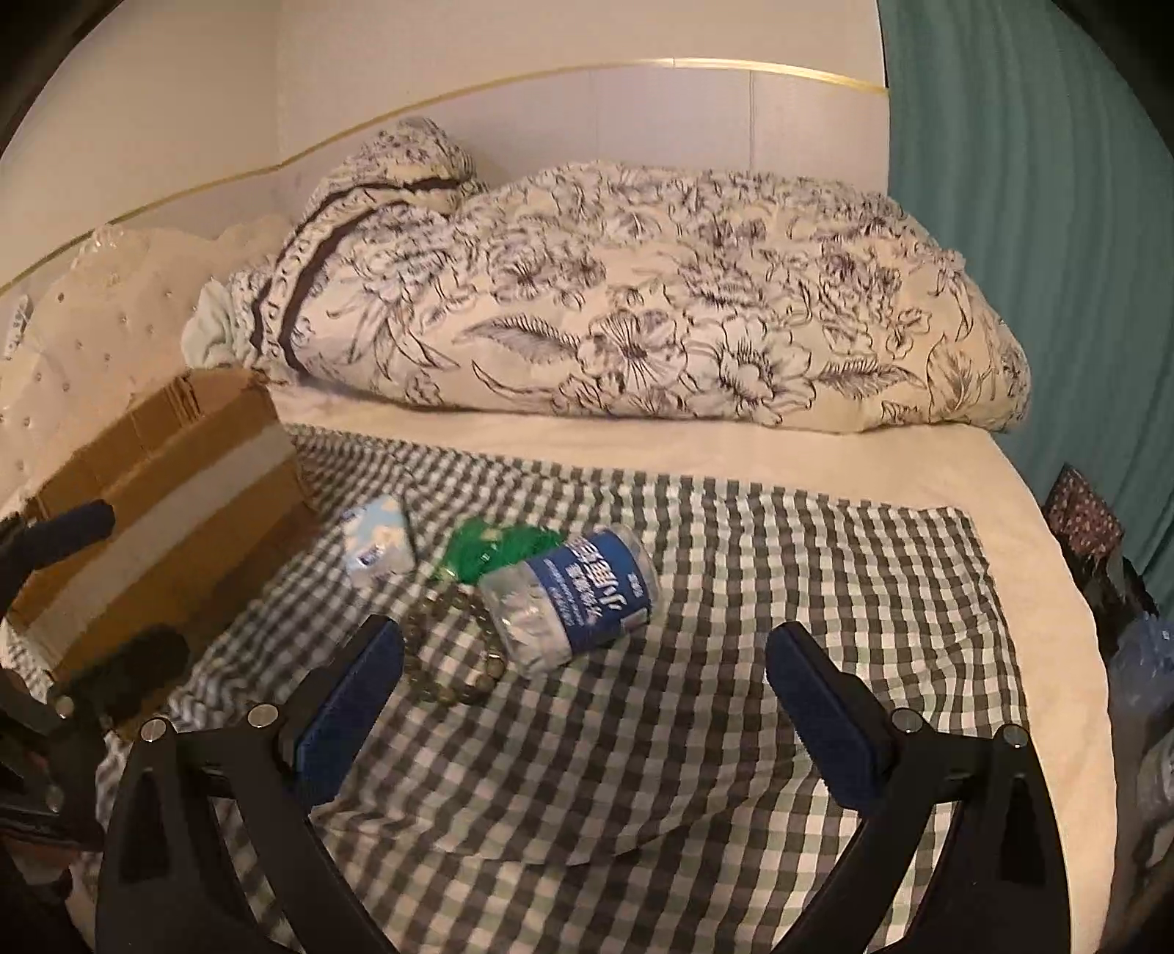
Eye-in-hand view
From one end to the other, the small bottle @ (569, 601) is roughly 8.9 centimetres.
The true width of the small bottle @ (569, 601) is 5.7 centimetres.
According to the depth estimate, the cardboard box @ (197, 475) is 22.2 centimetres from the camera.
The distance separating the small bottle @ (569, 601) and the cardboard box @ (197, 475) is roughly 26.2 centimetres.
